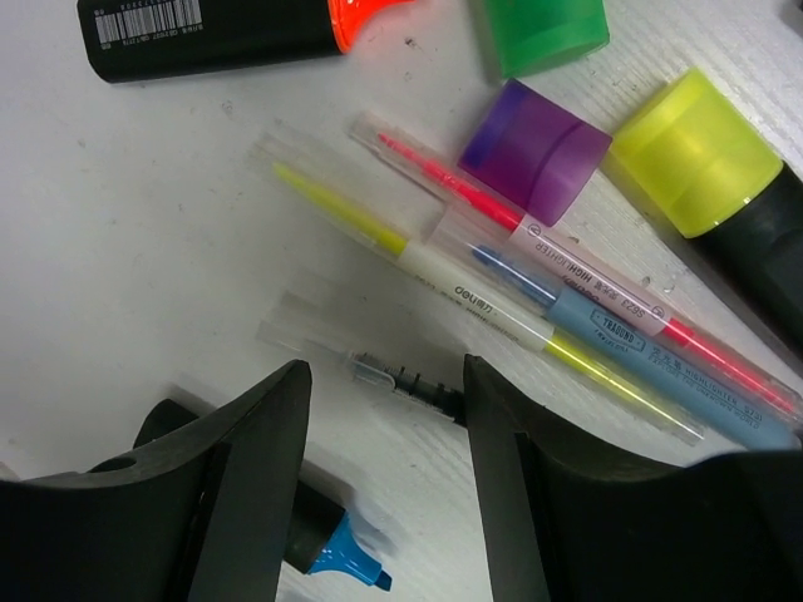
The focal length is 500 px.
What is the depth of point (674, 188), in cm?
12.0
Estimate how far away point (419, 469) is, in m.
0.165
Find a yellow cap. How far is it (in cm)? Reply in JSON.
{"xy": [696, 151], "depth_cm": 11.5}
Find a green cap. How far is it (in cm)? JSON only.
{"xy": [546, 31], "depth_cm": 11.4}
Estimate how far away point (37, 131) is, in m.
0.156
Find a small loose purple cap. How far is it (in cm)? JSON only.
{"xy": [533, 151], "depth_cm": 12.3}
